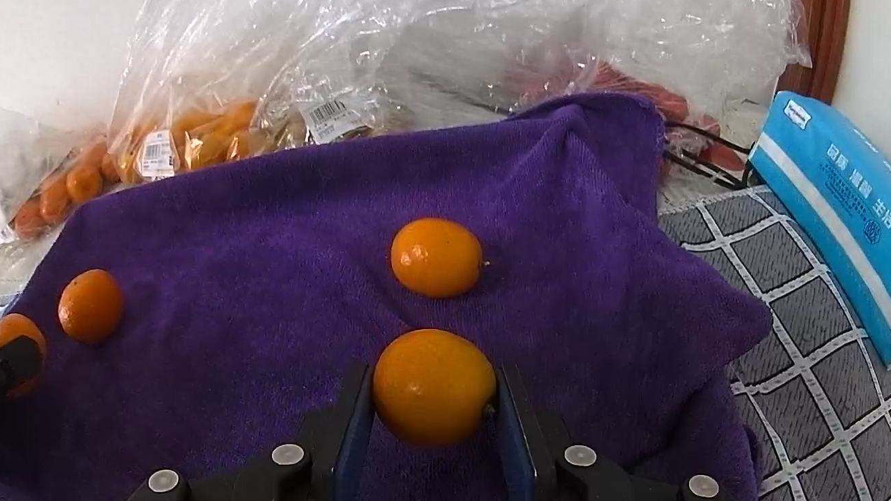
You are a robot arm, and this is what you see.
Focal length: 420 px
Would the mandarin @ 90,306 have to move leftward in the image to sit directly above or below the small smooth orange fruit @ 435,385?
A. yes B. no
B
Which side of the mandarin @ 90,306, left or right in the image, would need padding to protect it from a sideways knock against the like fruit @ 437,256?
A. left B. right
B
